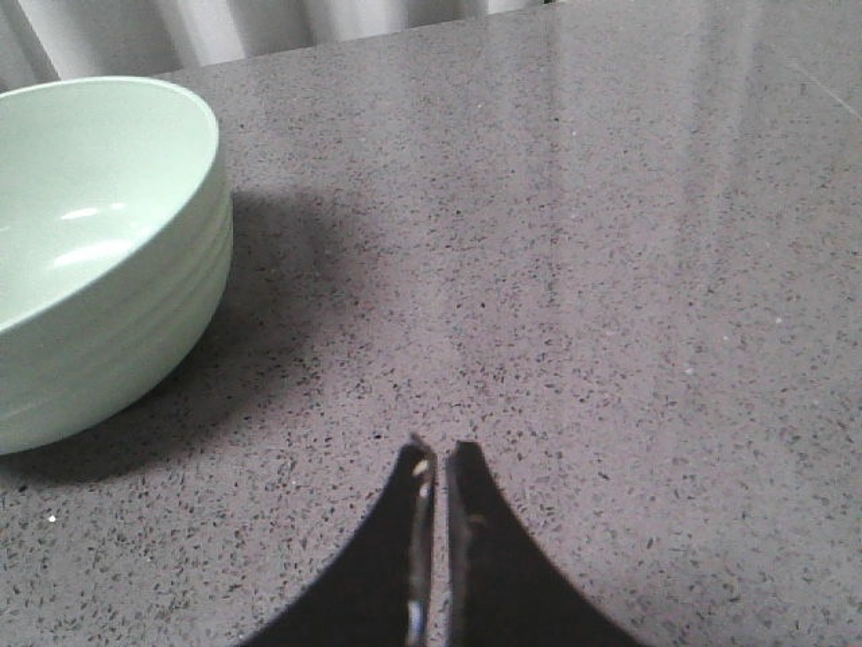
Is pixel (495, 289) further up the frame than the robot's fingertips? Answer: yes
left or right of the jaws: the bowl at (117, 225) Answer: left
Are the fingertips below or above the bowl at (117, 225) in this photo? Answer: below
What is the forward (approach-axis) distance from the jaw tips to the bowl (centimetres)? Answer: 25.5 cm
